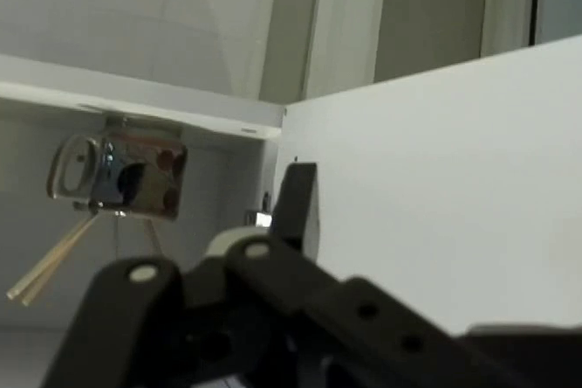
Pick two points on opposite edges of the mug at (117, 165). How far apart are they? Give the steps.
True span ≈ 9.7 cm
Endpoints: (55, 155), (181, 176)
Apparent span = sqrt((181 - 55)^2 + (176 - 155)^2) = 128 px
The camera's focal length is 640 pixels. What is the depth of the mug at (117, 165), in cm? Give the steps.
Distance from the camera = focal length * true span / apparent span = 640 * 9.7 / 128 = 48.5 cm
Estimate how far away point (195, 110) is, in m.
0.496
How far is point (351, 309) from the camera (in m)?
0.092
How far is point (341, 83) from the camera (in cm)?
85.1
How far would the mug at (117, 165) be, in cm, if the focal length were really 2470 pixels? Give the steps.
Distance from the camera = focal length * true span / apparent span = 2470 * 9.7 / 128 = 187.2 cm
